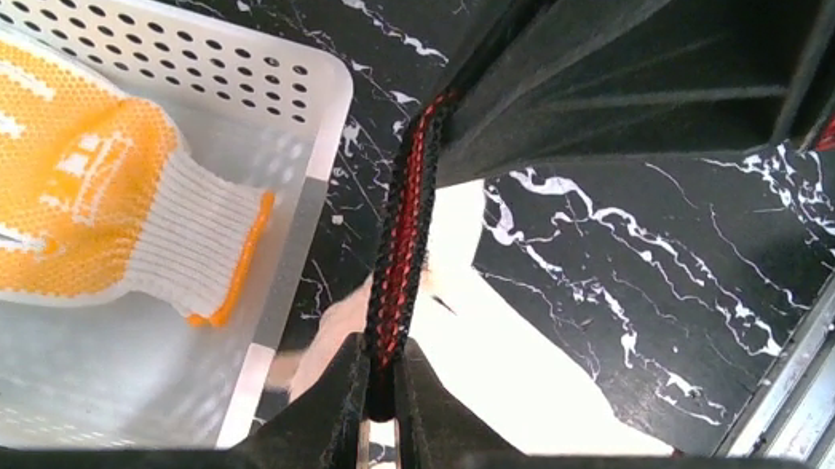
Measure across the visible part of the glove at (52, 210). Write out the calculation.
Physical size ≈ 13.0 cm
Edges: (18, 301), (102, 80)
Size in pixels = √((102 - 18)² + (301 - 80)²) = 236 px
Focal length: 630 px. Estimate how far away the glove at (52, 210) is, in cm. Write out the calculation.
Distance from the camera = focal length · physical size / size in pixels = 630 · 13.0 / 236 = 34.7 cm
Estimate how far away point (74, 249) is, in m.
0.326
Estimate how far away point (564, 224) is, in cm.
38.8
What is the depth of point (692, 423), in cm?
36.9
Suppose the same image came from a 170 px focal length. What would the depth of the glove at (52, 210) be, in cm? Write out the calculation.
Distance from the camera = focal length · physical size / size in pixels = 170 · 13.0 / 236 = 9.4 cm
